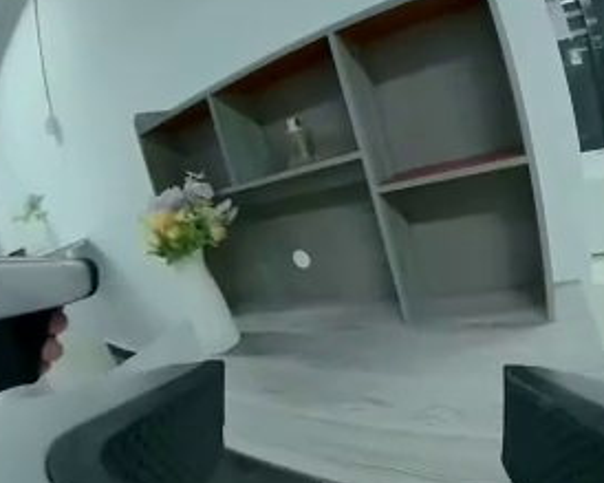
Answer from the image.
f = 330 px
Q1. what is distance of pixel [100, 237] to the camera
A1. 1.456 m.

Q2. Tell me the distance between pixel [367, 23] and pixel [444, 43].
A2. 0.147 m.

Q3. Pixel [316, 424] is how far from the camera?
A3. 0.440 m.

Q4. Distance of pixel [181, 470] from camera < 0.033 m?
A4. No.

